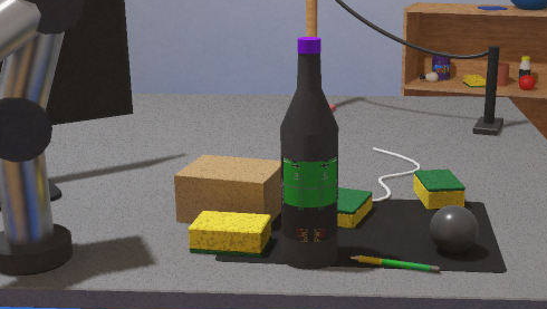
In the real scene, the spot at column 212, row 163 and the spot at column 470, row 98 are separated by 1002 millimetres, point to point.
Between the box at column 228, row 186 and the bottle at column 309, row 167, the one lying at greater depth is the box.
In the real scene, the spot at column 276, row 204 and the sponge at column 230, row 233 are separated by 155 millimetres, point to point.
